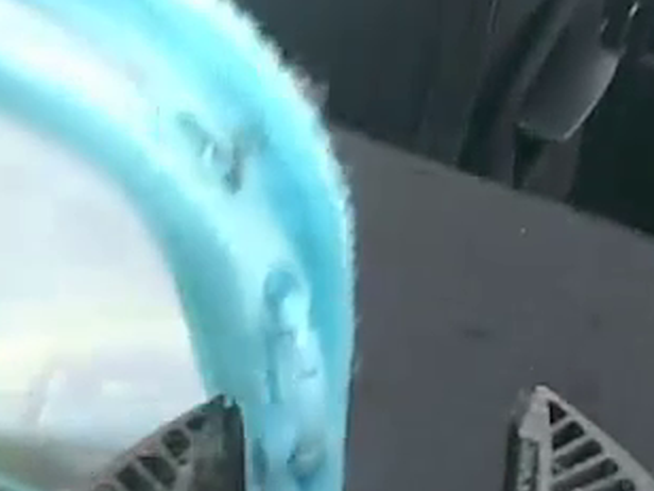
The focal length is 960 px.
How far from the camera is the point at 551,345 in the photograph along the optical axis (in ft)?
1.201

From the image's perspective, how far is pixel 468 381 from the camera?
1.137ft

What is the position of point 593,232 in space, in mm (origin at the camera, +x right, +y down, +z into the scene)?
(119, -6, 432)

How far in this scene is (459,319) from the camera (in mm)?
374

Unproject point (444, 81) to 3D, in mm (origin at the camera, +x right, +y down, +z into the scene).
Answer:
(81, -113, 666)

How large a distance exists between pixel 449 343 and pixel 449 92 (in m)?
0.342

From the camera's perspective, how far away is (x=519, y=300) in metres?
0.387

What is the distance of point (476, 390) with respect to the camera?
34.3 centimetres

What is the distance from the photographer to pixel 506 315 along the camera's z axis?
37.8 centimetres

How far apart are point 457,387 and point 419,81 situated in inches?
14.60

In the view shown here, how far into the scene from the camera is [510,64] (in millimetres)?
705

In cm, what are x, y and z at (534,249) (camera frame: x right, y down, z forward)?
(9.0, 0.2, 41.7)

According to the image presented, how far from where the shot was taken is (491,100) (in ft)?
2.355

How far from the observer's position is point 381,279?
390 millimetres
